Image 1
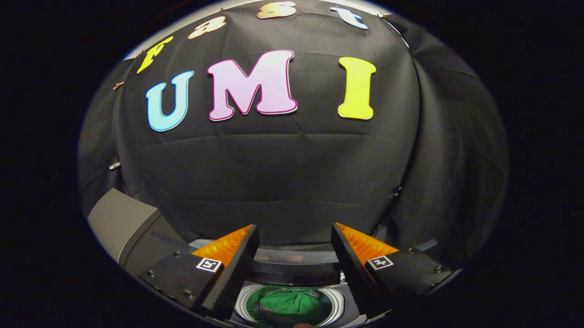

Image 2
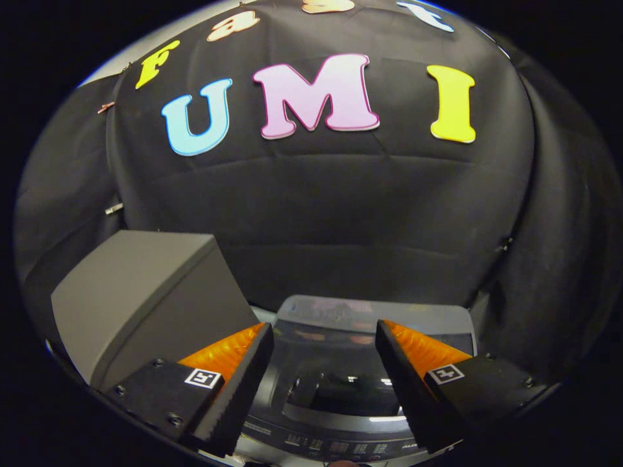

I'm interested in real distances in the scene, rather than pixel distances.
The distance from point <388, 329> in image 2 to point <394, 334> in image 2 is 7 mm.
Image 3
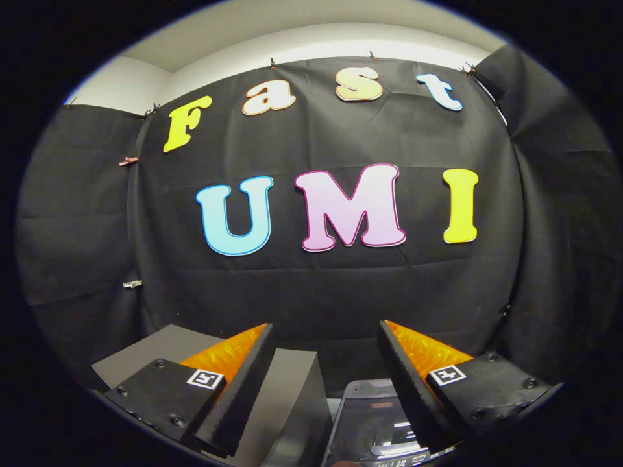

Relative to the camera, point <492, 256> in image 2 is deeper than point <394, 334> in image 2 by 540 mm.
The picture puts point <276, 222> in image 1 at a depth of 758 mm.
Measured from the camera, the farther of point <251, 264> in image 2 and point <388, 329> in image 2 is point <251, 264> in image 2.
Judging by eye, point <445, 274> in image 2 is 753 mm from the camera.
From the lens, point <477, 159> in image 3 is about 610 mm away.
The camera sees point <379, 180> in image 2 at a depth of 600 mm.
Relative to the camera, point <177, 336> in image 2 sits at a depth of 181 mm.
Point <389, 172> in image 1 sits 651 mm from the camera.
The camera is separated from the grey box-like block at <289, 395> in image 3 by 200 mm.
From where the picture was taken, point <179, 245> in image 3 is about 777 mm away.
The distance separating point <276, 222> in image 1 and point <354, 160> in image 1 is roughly 538 mm.
